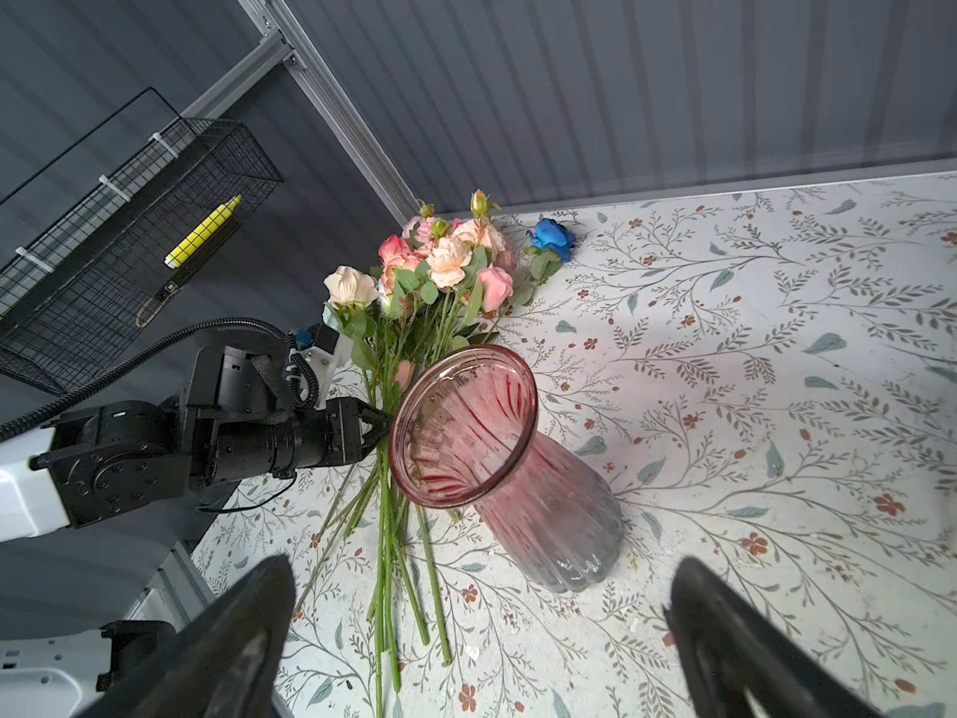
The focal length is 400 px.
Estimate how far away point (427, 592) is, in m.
0.42
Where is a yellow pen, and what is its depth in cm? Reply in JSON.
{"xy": [217, 218], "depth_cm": 52.4}
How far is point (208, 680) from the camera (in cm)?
6.3
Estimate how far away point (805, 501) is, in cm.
30.8
